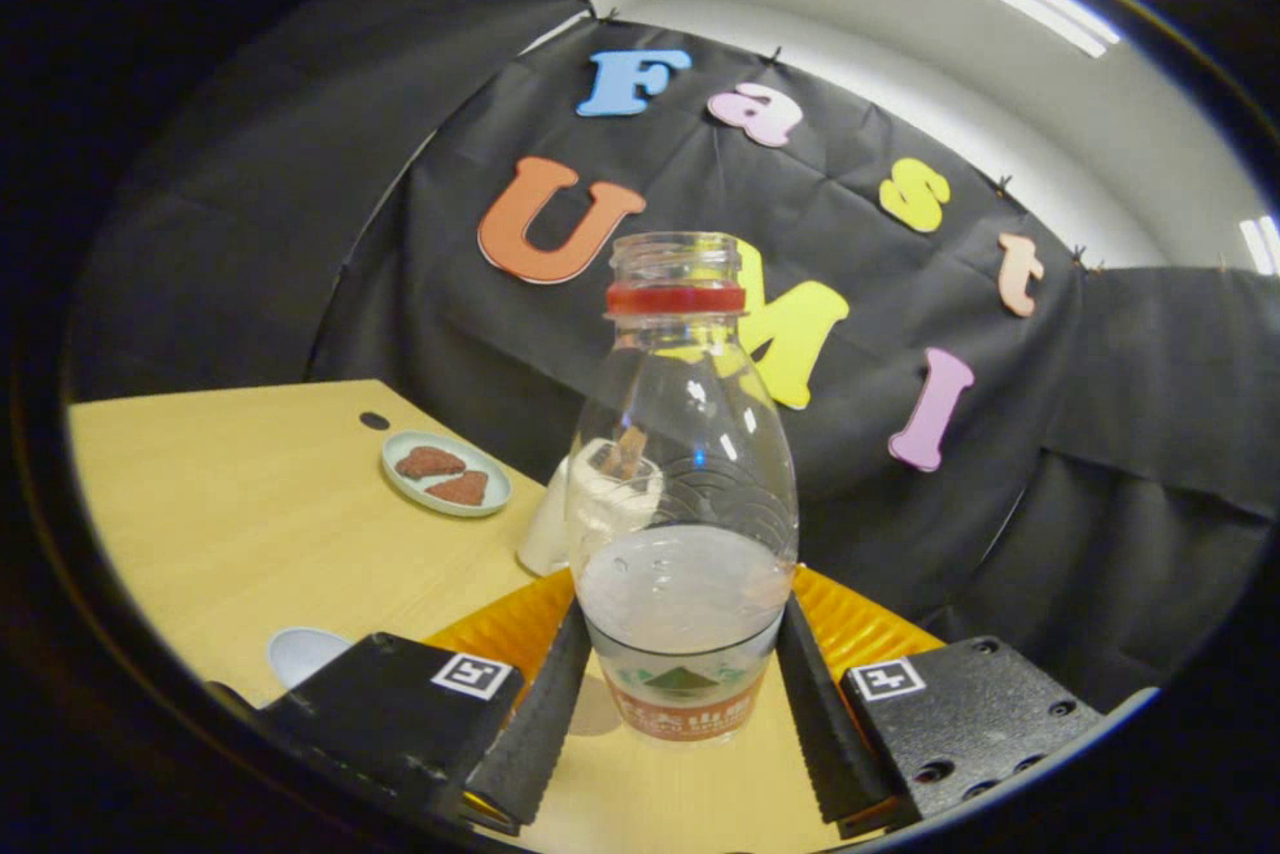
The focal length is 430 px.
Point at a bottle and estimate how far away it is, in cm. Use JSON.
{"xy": [681, 508], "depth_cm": 8.8}
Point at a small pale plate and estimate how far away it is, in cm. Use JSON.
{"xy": [405, 440], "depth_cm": 54.3}
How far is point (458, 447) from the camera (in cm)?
61.7
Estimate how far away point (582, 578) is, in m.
0.099
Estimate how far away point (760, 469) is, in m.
0.093
